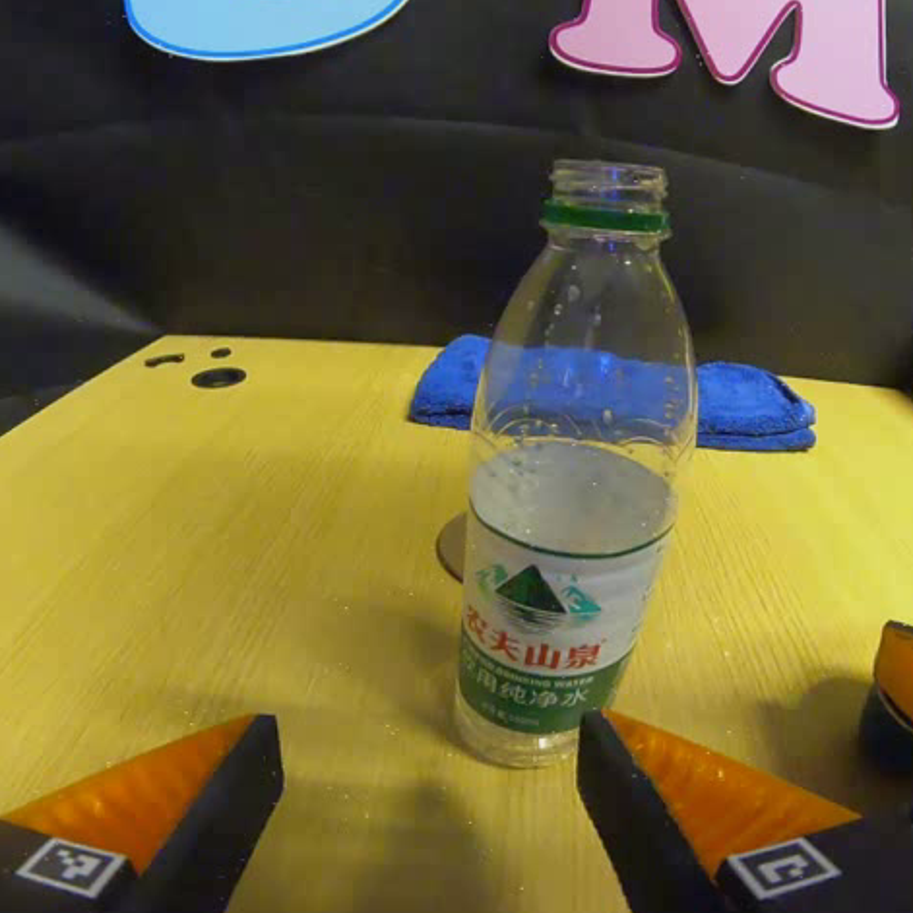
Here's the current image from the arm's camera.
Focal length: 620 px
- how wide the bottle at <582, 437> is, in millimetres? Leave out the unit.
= 55
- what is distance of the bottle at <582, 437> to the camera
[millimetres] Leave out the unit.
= 146
